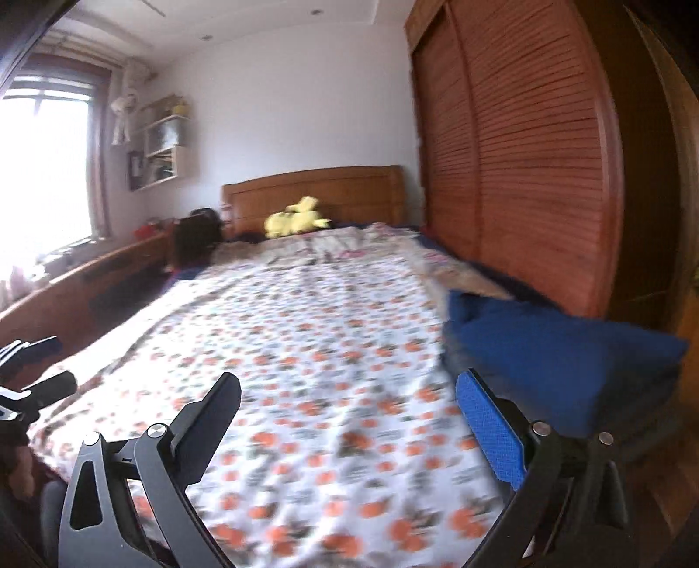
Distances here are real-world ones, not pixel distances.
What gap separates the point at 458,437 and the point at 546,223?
64.1cm

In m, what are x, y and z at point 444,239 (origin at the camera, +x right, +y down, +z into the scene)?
(0.562, -0.348, 1.519)

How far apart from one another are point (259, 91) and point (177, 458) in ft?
8.240

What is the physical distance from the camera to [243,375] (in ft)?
1.712

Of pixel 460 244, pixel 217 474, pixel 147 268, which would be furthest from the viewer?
pixel 147 268

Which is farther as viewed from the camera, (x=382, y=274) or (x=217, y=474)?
(x=382, y=274)

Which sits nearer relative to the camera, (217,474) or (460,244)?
(217,474)

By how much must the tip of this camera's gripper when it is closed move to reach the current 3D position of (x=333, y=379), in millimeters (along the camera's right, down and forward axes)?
(-33, 120, 369)

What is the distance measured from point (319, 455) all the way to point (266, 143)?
2.235m

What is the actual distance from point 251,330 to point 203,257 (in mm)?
1199

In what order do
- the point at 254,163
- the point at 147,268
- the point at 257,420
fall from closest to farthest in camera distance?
the point at 257,420 < the point at 147,268 < the point at 254,163

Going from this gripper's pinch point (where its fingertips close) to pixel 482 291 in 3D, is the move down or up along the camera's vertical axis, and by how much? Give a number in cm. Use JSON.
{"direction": "up", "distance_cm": 5.4}

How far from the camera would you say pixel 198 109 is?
166.1cm

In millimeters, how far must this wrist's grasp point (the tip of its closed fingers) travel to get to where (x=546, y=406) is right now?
186

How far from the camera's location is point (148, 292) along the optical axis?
1.461 meters

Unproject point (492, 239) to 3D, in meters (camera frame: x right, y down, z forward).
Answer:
(0.557, -0.229, 0.934)

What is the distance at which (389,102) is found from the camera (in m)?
1.767

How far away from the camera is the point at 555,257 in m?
0.580

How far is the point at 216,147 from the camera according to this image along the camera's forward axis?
1.831 meters

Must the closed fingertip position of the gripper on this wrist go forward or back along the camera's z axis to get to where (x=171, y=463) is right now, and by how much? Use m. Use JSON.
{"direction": "back", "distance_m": 0.074}

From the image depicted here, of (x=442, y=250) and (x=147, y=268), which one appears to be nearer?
(x=442, y=250)

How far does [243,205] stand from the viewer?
1956mm

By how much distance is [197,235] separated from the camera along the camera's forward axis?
5.136 ft

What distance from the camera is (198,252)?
160.6cm

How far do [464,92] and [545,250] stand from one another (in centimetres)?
84.1

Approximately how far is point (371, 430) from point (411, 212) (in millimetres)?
2035

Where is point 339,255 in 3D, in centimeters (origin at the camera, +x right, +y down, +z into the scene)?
(-6.1, -22.4, 143.1)
